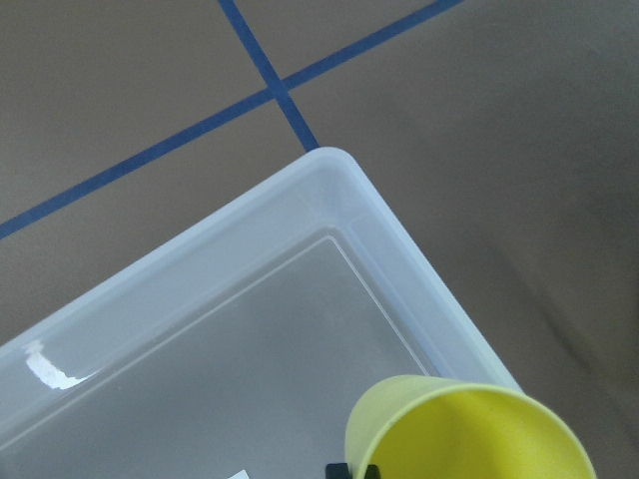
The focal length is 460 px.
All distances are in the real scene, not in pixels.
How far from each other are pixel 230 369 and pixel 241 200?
0.125 metres

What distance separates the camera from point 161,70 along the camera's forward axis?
324mm

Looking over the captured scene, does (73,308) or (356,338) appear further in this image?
(356,338)

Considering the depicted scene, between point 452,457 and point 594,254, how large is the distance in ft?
0.508

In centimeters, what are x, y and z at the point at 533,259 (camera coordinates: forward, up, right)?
(28.7, -1.1, 13.2)

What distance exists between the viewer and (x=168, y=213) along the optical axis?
30.2 centimetres

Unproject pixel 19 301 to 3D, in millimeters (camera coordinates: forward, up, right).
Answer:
(294, -38, -191)

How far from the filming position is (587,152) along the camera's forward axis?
30.0 centimetres

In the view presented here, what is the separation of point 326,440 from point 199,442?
0.074 m

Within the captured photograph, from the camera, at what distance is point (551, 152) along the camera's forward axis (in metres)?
0.301

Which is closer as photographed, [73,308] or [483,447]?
[73,308]

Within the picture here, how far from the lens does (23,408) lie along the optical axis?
271 millimetres

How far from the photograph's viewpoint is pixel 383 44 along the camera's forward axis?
12.67 inches

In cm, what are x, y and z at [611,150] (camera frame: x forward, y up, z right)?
(30.0, 6.0, 18.9)

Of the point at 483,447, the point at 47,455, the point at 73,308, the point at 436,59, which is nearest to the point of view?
the point at 73,308

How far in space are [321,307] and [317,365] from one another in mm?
35

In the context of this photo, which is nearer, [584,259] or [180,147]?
[584,259]

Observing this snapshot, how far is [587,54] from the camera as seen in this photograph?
0.315m

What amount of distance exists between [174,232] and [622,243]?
28.2 cm

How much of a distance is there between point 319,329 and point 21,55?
0.288m

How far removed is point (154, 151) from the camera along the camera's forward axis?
31.2 cm

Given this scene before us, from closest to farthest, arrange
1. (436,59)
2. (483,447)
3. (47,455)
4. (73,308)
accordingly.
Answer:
(73,308) → (483,447) → (47,455) → (436,59)

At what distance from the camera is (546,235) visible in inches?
11.43
